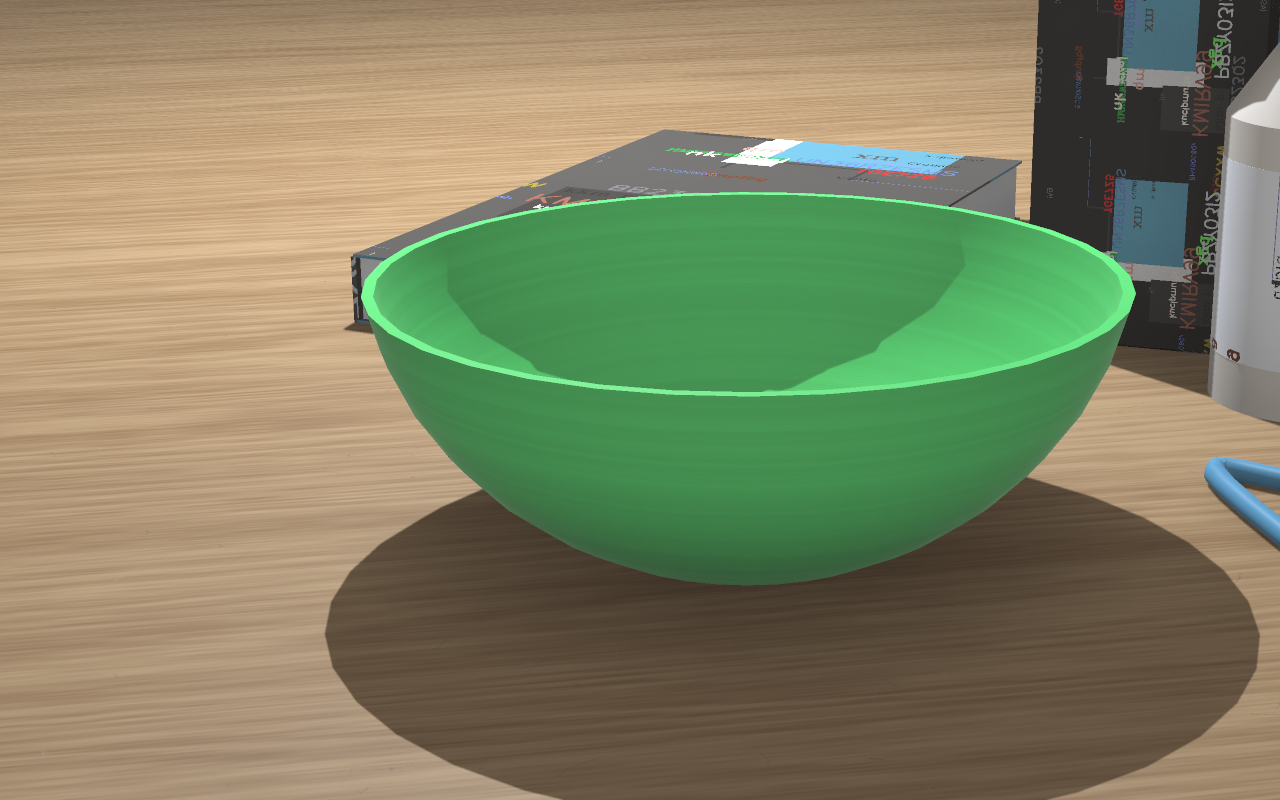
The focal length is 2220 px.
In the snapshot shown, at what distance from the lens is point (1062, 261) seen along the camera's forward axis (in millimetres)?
593

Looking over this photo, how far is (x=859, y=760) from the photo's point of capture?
45.4 centimetres

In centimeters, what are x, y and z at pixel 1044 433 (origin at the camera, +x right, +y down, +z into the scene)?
(9.3, 0.8, 51.3)

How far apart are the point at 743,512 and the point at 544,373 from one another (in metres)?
0.142

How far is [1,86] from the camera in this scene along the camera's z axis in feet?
4.000

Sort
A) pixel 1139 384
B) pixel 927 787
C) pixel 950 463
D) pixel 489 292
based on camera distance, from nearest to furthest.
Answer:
pixel 927 787, pixel 950 463, pixel 489 292, pixel 1139 384

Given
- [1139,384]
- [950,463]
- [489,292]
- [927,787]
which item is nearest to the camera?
[927,787]

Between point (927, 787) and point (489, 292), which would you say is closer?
point (927, 787)

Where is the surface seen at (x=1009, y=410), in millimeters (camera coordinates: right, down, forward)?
(82, 2, 494)

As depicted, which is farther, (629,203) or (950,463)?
(629,203)

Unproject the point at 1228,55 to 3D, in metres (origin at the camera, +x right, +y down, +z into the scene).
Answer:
(0.181, -0.106, 0.685)

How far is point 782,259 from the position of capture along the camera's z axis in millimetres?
649

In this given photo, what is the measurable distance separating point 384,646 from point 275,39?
2.986 ft

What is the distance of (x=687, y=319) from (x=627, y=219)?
34 millimetres

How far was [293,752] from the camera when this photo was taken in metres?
0.461

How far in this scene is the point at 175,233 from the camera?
892 mm

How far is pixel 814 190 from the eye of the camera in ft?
2.756

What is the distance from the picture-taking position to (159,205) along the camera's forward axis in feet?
3.083

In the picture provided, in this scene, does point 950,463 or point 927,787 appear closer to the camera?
point 927,787

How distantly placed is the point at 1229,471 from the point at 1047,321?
6.6cm

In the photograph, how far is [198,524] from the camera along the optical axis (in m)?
0.586

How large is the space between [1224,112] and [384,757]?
36.8 cm

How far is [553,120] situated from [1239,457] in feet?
1.796
